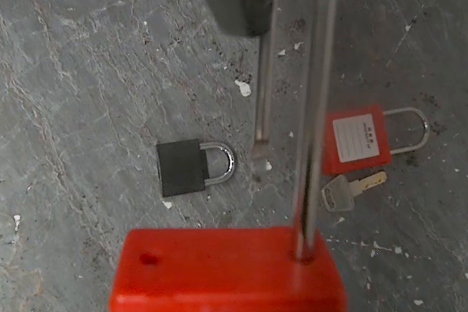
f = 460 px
1. please estimate depth for the red padlock at column 225, row 301
Use a full sentence.
Along the camera's viewing axis, the red padlock at column 225, row 301 is 0.073 meters out.
2. How long is it, the black padlock at column 180, row 157? Use a full sentence.
Physically, the black padlock at column 180, row 157 is about 0.054 meters in length.
3. Say the depth of the small key at column 342, row 191. Use a full sentence.
The small key at column 342, row 191 sits 0.321 meters from the camera.
4. distance from camera to the black padlock at column 180, row 157? Use a full sentence.
The camera's distance to the black padlock at column 180, row 157 comes out to 0.289 meters.
